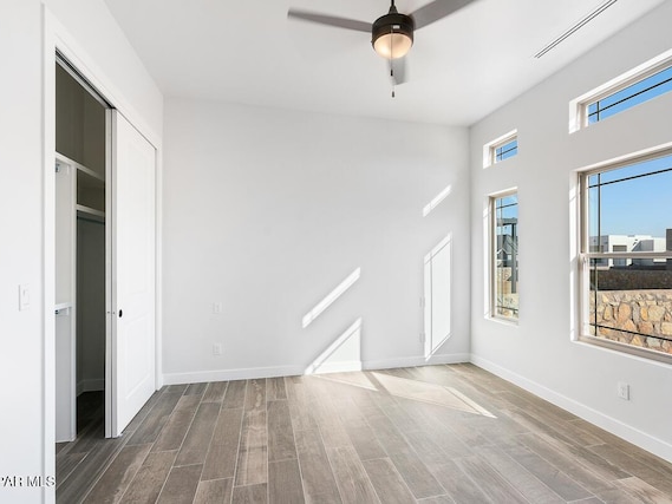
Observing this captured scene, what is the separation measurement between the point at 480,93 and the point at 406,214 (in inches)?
59.9

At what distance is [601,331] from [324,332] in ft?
8.84

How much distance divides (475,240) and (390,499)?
130 inches

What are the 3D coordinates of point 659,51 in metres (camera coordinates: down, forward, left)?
(-1.37, 2.39, -2.20)

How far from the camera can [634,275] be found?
8.94ft

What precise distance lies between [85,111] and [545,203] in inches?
179

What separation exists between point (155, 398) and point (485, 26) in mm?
4239

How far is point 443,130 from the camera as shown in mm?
4583

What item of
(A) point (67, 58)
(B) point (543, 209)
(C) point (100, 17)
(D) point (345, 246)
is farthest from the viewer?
(D) point (345, 246)

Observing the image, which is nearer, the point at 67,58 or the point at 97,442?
the point at 67,58

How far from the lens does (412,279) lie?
4468mm

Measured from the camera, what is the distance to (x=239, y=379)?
400 centimetres

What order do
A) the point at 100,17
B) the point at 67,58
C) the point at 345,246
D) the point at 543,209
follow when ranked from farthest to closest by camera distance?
the point at 345,246 > the point at 543,209 > the point at 100,17 > the point at 67,58

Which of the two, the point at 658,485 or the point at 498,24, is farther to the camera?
the point at 498,24

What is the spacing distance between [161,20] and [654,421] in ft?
14.6

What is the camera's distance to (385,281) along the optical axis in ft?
14.4

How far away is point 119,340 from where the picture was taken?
283 cm

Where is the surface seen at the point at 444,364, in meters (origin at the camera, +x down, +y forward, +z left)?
(1.41, 4.52, -1.37)

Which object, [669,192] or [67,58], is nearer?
[67,58]

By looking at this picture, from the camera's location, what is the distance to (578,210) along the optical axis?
315 cm

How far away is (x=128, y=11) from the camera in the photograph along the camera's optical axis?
8.46 ft

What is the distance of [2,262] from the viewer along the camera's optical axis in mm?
1541

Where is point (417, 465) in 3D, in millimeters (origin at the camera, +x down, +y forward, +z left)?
(1395, 2357, -535)
